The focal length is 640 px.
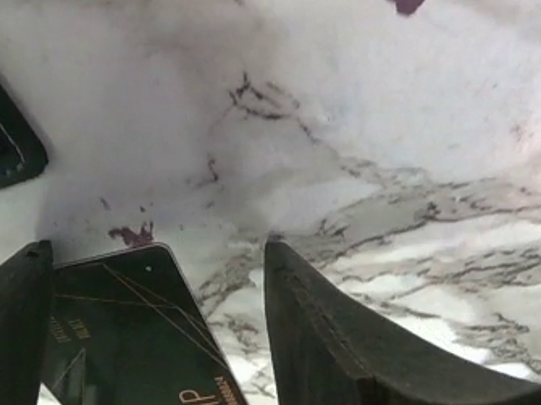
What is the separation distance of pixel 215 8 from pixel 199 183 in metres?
0.040

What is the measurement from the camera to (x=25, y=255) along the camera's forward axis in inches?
5.22

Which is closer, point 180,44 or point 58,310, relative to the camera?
point 180,44

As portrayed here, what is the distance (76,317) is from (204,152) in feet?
0.208

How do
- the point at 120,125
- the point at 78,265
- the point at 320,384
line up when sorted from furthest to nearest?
the point at 78,265
the point at 120,125
the point at 320,384

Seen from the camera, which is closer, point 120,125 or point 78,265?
point 120,125

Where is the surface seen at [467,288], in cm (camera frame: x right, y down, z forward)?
(4.8, 2.1, 16.6)

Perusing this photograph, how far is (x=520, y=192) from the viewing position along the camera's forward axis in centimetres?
14.6

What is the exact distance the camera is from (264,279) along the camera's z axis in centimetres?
15.7

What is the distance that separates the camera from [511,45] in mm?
121

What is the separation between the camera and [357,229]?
149 mm

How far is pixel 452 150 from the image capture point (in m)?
0.136

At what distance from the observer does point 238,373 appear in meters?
0.184

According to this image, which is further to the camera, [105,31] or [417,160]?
[417,160]

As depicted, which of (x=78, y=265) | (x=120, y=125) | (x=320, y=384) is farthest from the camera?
(x=78, y=265)

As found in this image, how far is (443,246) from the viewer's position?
155mm

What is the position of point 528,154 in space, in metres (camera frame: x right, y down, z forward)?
(0.053, -0.010, 0.139)

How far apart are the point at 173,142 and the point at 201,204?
0.018m

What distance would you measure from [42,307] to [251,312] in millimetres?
55

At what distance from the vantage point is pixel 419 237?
15.3 cm

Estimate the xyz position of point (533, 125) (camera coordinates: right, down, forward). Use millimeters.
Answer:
(52, -16, 134)

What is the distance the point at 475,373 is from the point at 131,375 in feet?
0.406

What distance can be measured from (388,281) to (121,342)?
0.072 m
